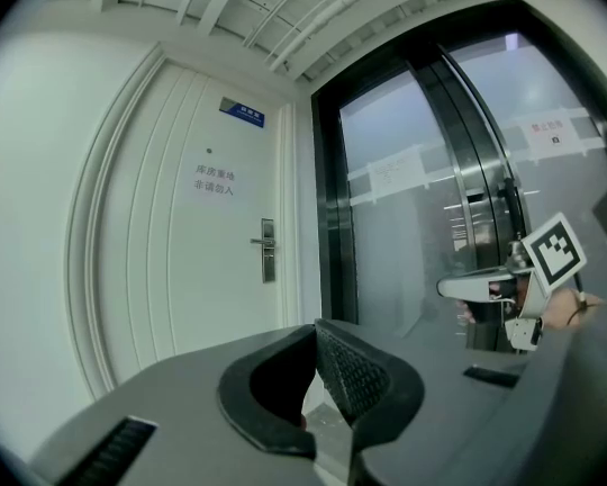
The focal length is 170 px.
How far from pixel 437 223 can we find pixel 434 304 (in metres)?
0.412

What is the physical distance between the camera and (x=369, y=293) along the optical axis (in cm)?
96.6

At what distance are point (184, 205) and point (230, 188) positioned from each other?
0.771ft

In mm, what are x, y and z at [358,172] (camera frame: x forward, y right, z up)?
(1053, 363, 474)

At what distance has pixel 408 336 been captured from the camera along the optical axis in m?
0.765

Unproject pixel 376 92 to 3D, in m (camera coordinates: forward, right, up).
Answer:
(0.942, 0.522, 1.118)

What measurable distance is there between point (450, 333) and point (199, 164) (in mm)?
1458

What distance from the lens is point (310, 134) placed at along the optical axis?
1.188m

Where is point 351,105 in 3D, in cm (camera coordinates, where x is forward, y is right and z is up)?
(110.2, 37.0, 110.7)

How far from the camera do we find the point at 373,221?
0.968 m

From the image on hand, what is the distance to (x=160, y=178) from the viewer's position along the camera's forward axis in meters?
0.568

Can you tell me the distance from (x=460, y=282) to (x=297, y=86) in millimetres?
1747

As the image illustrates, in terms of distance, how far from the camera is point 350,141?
1107 millimetres

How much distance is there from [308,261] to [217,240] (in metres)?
0.529

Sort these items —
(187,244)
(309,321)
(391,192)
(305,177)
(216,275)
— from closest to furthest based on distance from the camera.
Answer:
(187,244), (216,275), (391,192), (309,321), (305,177)

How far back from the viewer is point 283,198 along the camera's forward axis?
947mm

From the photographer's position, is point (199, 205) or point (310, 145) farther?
point (310, 145)

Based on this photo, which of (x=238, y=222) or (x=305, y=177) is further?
(x=305, y=177)

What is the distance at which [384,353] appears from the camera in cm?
6.5

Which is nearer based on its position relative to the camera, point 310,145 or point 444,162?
point 444,162

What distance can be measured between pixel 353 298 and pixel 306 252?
42.7cm

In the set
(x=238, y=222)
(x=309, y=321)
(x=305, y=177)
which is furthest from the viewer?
(x=305, y=177)

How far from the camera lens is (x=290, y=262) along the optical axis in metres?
0.918
